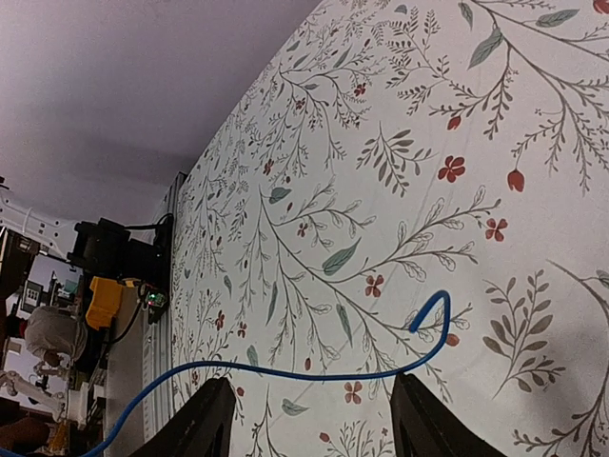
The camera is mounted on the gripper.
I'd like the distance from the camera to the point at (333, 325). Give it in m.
Roughly 0.194 metres.
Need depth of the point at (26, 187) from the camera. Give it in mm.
About 575 millimetres.
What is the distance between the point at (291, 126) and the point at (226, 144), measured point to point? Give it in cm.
About 17.7 centimetres, straight-line.
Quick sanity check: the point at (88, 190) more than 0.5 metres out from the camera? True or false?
true
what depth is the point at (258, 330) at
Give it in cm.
It's about 25.0 centimetres away.
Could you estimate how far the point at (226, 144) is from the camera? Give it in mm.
The depth is 467 millimetres.
